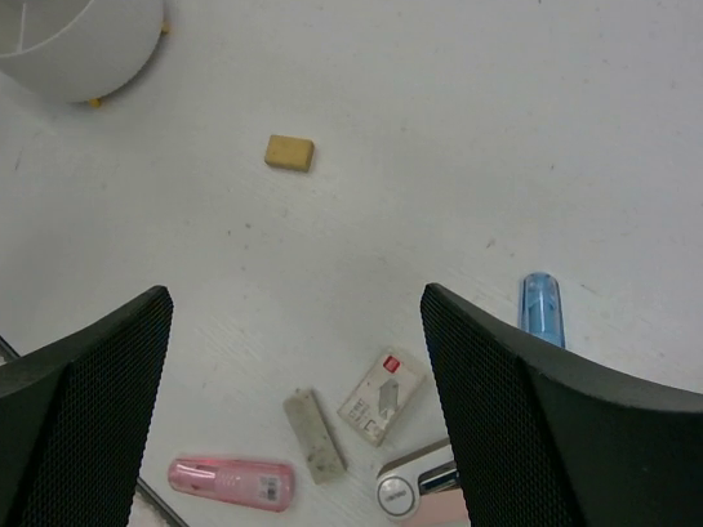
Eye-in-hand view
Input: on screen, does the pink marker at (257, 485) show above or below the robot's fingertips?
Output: below
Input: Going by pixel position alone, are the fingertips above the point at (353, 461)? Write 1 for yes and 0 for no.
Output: 1
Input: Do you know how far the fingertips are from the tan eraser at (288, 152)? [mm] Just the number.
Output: 234
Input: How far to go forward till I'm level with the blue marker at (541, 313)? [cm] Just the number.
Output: 7.1
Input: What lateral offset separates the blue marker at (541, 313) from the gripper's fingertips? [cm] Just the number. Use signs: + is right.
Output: +14.5
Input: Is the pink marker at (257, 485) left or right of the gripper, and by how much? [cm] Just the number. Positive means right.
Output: -2.6
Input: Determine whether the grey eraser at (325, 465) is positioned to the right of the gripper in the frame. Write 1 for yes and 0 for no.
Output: 1
